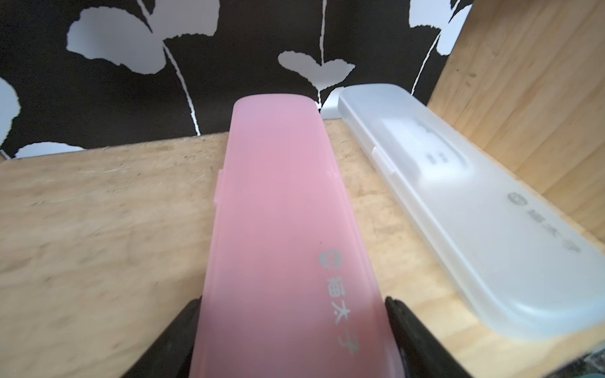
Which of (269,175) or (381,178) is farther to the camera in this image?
(381,178)

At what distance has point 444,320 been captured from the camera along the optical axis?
0.106m

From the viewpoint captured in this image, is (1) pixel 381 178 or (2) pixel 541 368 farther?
(1) pixel 381 178

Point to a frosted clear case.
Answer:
(471, 212)

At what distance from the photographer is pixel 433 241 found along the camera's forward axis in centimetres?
12.3

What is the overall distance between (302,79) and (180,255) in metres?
0.293

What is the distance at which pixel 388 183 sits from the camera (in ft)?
0.517

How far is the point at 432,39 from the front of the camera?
349mm

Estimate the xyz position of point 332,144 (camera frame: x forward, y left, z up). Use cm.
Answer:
(19.1, -2.6, 3.6)

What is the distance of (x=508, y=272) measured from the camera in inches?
4.06

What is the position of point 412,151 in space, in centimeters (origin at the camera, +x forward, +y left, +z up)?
(15.9, -7.8, 2.5)

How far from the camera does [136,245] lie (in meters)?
0.121

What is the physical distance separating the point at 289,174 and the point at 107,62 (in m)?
0.280

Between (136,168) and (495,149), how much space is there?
0.283m

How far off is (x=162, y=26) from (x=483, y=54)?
0.322 metres

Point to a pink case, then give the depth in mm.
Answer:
[282, 197], 125 mm

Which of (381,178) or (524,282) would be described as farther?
(381,178)

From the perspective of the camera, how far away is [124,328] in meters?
0.096

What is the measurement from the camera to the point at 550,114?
0.151 meters
